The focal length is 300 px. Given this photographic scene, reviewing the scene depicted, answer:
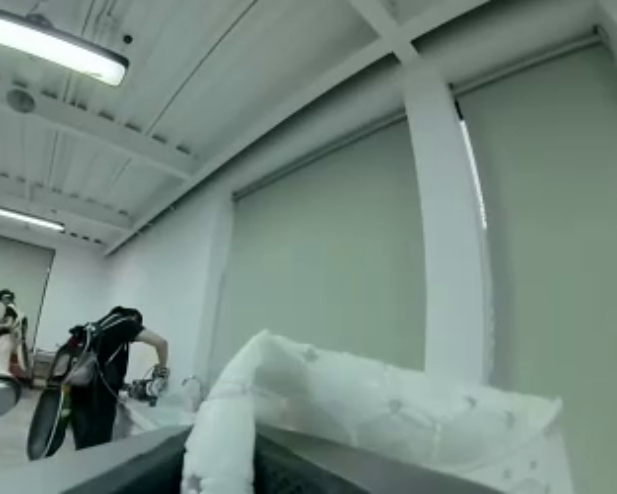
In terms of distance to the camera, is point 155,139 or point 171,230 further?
point 171,230

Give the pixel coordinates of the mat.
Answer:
(390, 410)

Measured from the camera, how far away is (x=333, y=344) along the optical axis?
57.53 inches

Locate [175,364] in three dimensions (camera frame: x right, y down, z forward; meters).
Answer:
(-1.011, 0.925, 2.048)

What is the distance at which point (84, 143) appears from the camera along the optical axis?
2.14 metres

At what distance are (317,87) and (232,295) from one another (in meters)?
1.47

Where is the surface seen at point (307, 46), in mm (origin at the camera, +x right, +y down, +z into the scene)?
(42, -1131, 1564)

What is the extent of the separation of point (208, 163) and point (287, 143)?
0.73 metres

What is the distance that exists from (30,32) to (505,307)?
2399mm

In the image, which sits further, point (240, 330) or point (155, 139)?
point (155, 139)

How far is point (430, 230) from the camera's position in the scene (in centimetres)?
120.8

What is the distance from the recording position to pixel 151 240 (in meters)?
3.16

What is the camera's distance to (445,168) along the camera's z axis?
4.071 feet

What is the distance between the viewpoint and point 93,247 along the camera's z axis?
3762mm

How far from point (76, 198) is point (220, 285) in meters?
2.56

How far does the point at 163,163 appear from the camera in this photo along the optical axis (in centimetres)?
226.2

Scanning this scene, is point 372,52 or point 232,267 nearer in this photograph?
point 372,52

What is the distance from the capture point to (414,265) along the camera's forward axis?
1353 millimetres
